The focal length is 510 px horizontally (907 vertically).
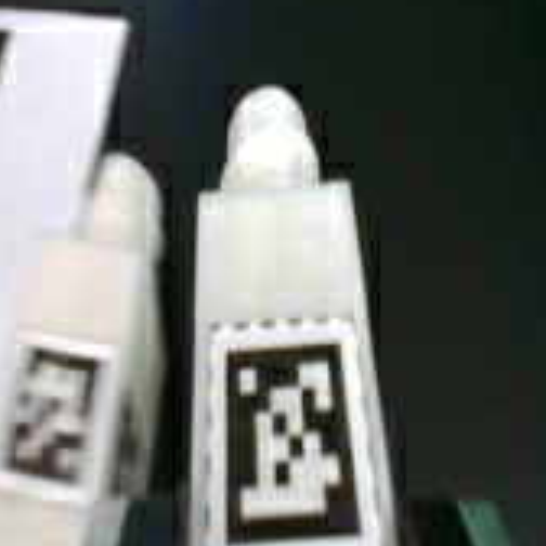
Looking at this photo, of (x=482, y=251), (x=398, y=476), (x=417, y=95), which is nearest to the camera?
(x=398, y=476)

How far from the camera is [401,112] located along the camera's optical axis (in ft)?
0.705

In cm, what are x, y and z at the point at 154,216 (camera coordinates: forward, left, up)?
(16.2, 3.8, 1.0)

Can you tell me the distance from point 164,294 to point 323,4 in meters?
0.120

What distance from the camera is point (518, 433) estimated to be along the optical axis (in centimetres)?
16.0

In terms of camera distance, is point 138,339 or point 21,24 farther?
point 21,24

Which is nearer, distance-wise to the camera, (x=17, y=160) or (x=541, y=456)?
(x=541, y=456)

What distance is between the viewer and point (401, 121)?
0.213 metres

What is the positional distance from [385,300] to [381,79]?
0.070 m

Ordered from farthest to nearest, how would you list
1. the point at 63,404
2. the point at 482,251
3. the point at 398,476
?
the point at 482,251, the point at 398,476, the point at 63,404

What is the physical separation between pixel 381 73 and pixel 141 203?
4.59 inches

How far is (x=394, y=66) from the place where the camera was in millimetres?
227

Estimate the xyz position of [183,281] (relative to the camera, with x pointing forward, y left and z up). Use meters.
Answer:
(0.178, 0.031, -0.002)

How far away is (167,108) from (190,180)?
0.089ft

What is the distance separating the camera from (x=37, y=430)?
0.396 ft

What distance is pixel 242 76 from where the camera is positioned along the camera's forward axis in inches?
8.73

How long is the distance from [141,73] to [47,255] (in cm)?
9.3

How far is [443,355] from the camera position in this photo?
0.170 meters

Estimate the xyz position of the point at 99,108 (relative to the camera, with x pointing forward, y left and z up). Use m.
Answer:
(0.211, 0.072, 0.038)

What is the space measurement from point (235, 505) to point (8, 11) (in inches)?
8.52

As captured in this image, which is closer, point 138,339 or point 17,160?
point 138,339

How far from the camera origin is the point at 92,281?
137mm

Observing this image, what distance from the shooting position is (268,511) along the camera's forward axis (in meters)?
0.078
